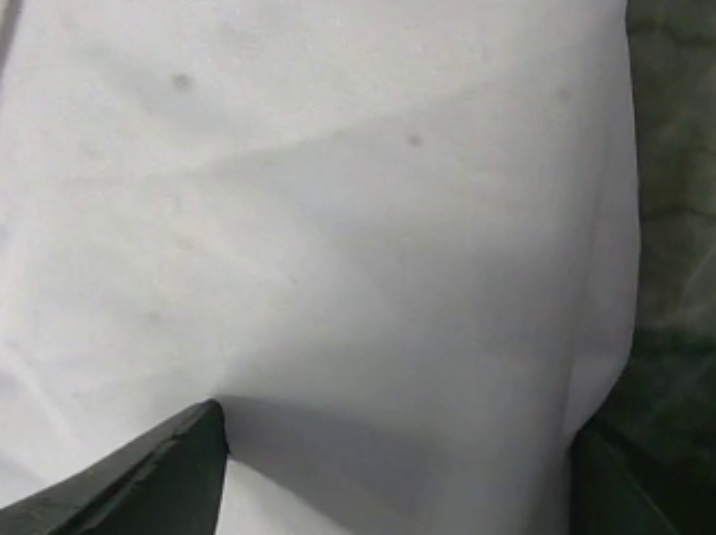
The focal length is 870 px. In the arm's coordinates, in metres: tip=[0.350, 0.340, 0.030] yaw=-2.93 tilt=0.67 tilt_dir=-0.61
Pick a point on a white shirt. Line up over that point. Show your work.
White shirt: pixel (280, 142)
Spot straight below the gripper: (387, 426)
Error right in the picture ~ -0.005 m
Error up in the picture ~ 0.052 m
Picture right, in the arm's axes = (cos(yaw), sin(yaw)) = (cos(-2.93), sin(-2.93)) = (-0.978, -0.210)
Picture up, in the arm's axes = (-sin(yaw), cos(yaw)) = (0.210, -0.978)
Move = error right * picture right + error up * picture up = -0.005 * (-0.978, -0.210) + 0.052 * (0.210, -0.978) = (0.016, -0.050) m
New position = tip + move = (0.350, 0.340) + (0.016, -0.050) = (0.366, 0.290) m
Distance to move = sqrt(0.016**2 + (-0.050)**2) = 0.052 m
Lined up to begin with (within 0.02 m)? 0.052 >= 0.02, so no
